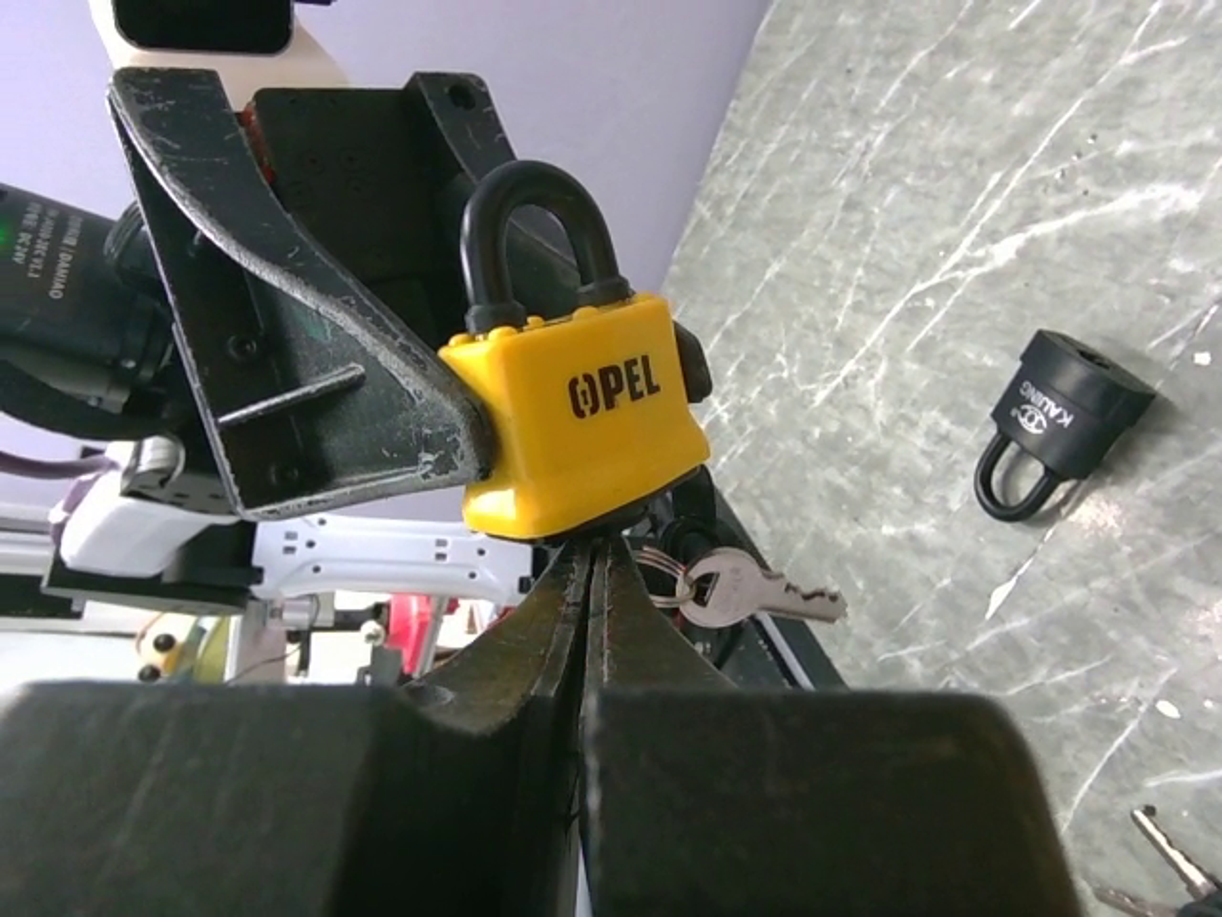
Would a coin placed midway between the silver key at (x=745, y=591) and the shackle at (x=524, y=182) be on the right of the shackle in the photo?
[A] yes
[B] no
Answer: A
After mirroring the image horizontally, which of the two has the larger x coordinate, the shackle or the silver key at (x=745, y=591)?
[A] the shackle
[B] the silver key
Answer: A
From the camera's view, which side of the black padlock at (x=1066, y=405) should I push, right or left, to slide it toward the yellow padlock at (x=583, y=396)?
[A] right
[B] left
Answer: A
Suppose two copies of the black padlock at (x=1066, y=405) slid sideways at the same speed in opposite directions. Which way, right or left, is the one that exits the photo first going?
[A] right
[B] left
Answer: A
